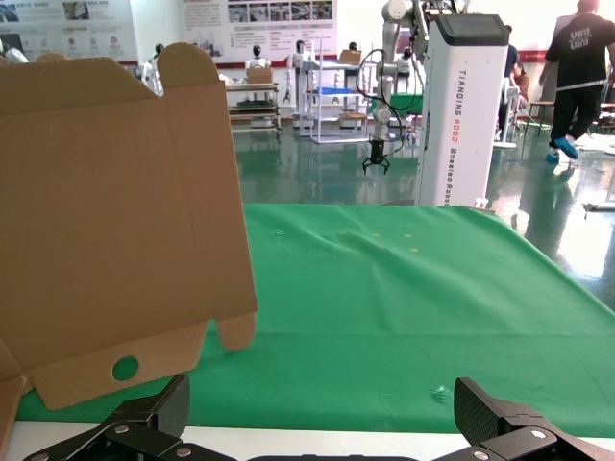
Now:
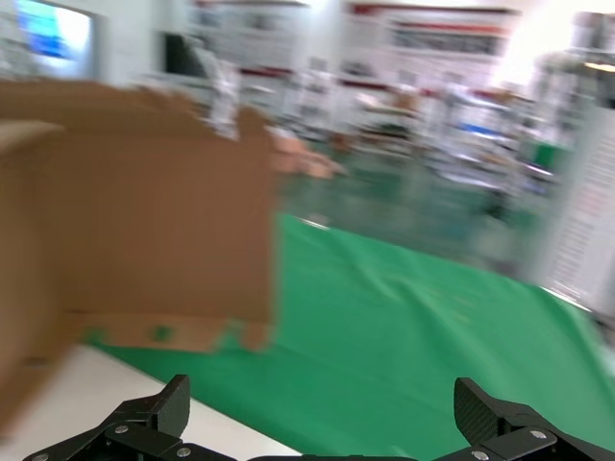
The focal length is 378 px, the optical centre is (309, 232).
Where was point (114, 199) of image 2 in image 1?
[7, 211]
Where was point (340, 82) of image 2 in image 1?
hidden
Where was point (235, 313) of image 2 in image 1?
[210, 311]
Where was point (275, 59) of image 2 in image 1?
[105, 51]
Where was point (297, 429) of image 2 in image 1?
[332, 407]
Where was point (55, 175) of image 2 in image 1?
out of view
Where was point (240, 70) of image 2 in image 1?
hidden
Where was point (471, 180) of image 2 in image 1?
[340, 139]
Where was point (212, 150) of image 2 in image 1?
[141, 113]
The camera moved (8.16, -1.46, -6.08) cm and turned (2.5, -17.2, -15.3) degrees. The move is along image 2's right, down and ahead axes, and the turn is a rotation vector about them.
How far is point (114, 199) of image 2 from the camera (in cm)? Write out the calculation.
Same point in image 1: (7, 211)
Lens distortion: small
With the camera's turn undone = (7, 211) rotated by (-2.5, 17.2, 15.3) degrees = (171, 177)
Parallax in x = 171 - 114 = 57 px
Pixels from centre = 171 - 309 = -138 px
Depth = (focal length × move right - pixels from centre × move ahead) / parallax = (378 × 8.16 - (-138) × (-6.08)) / 57 = (3084.48 - 839.04) / 57 = 2245.44 / 57 = 39.4 cm
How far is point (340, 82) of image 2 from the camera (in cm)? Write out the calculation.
Same point in image 1: hidden, so can't triangulate
Estimated depth ≈ 559.4 cm
